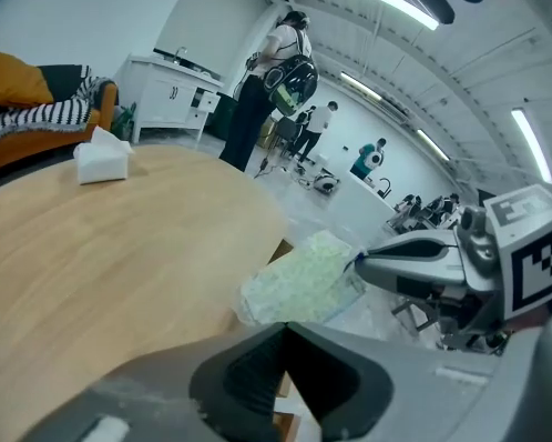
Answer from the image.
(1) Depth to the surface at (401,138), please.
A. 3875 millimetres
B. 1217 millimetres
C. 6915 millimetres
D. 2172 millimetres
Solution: A. 3875 millimetres
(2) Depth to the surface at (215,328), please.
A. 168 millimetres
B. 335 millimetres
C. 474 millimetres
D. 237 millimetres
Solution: A. 168 millimetres
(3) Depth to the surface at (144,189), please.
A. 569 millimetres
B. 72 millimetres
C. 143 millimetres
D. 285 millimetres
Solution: D. 285 millimetres
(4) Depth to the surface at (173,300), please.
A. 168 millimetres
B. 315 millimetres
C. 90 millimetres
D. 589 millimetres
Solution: A. 168 millimetres
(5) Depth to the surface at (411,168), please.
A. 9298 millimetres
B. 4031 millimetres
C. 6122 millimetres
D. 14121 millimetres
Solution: B. 4031 millimetres
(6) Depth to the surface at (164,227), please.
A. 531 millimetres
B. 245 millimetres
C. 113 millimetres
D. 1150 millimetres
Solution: B. 245 millimetres
